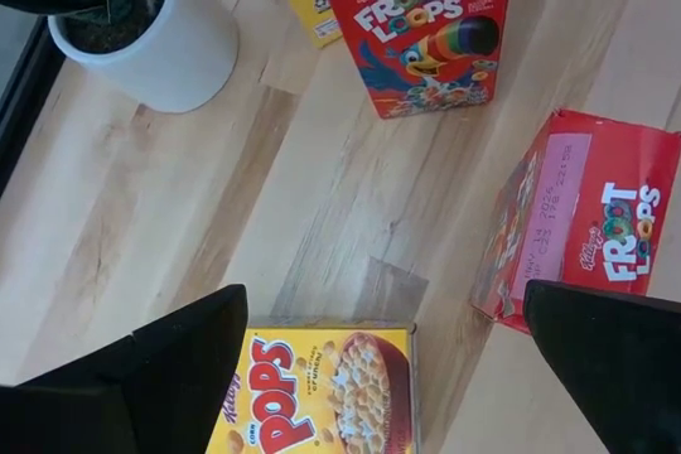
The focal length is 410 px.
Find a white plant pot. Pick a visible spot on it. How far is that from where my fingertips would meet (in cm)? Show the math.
Where the fingertips would meet: pixel (385, 301), depth ≈ 11.0 cm
White plant pot: pixel (170, 69), depth ≈ 26.8 cm
Ahead = object depth - fingertip depth = 26.8 - 11.0 = 15.8 cm
Right of the fingertips ≈ -12.7 cm
Down from the fingertips ≈ -12.5 cm
Distance = √(ahead² + right² + down²) = √(15.8² + (-12.7)² + (-12.5)²) = 23.8 cm
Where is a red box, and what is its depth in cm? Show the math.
Position in the image: (423, 43)
Edges: (355, 59), (497, 59)
Apparent span = 497 - 355 = 142 px
Real span ≈ 7.2 cm
Distance from the camera = focal length × real span / apparent span = 410 × 7.2 / 142 = 20.8 cm
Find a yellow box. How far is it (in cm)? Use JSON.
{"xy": [324, 23], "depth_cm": 28.0}
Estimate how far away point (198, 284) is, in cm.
28.8
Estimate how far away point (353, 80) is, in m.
0.289
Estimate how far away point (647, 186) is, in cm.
12.3
